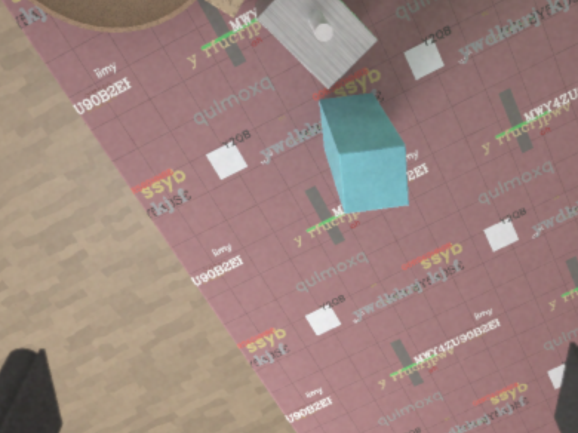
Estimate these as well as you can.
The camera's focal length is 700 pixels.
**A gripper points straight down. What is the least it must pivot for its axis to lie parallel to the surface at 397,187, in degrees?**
90 deg.

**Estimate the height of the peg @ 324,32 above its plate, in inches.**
2.0 in.

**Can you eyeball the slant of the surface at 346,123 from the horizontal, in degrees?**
90 deg.

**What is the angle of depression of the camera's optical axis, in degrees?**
65 deg.

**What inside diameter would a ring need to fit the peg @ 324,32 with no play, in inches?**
0.4 in.

